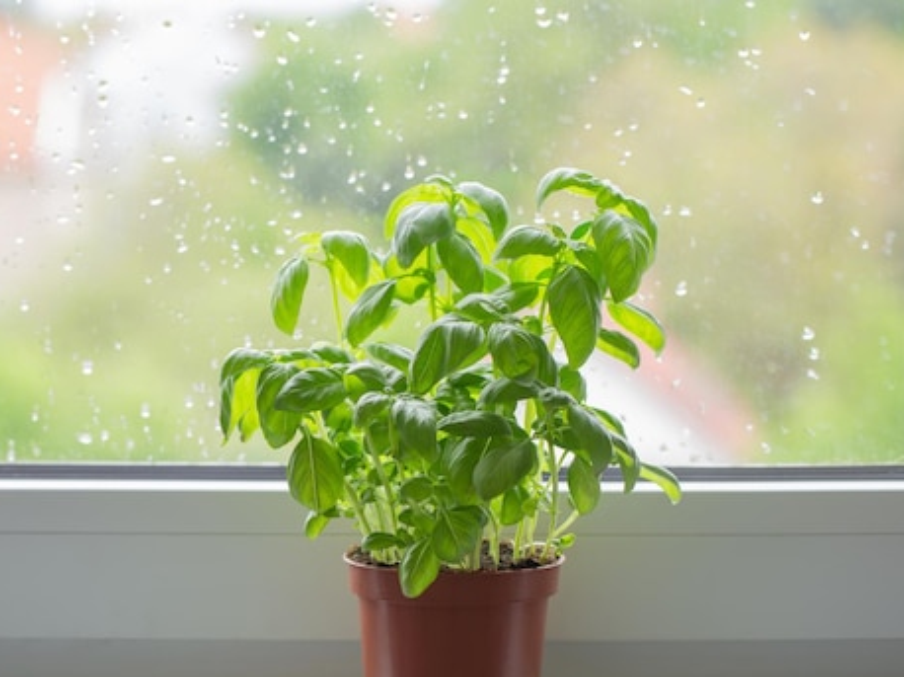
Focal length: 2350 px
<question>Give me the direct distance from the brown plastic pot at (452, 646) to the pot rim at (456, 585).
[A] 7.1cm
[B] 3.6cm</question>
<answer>B</answer>
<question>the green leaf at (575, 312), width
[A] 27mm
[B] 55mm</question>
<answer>A</answer>
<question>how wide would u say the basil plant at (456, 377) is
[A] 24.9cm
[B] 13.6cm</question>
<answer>A</answer>
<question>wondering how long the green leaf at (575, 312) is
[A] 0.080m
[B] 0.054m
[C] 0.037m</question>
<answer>B</answer>
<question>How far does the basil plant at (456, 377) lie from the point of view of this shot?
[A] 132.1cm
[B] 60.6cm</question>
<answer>A</answer>
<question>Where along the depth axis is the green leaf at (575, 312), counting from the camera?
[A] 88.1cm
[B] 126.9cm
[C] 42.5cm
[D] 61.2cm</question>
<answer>B</answer>
